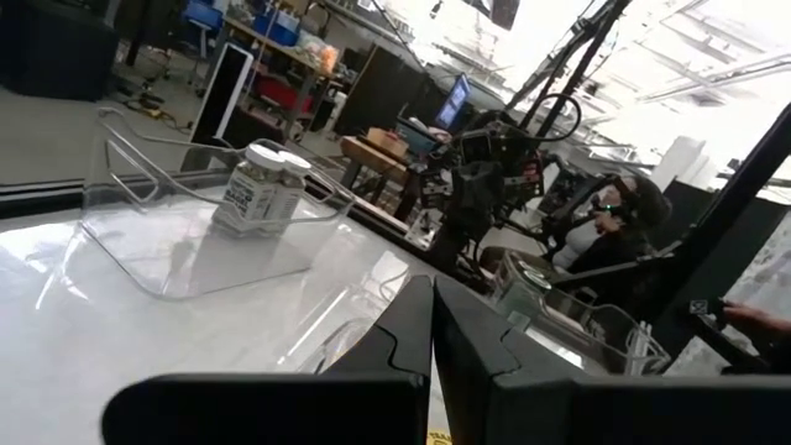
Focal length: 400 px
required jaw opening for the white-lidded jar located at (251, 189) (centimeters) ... 5.5
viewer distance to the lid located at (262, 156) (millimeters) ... 485
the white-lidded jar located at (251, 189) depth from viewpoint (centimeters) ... 48.1
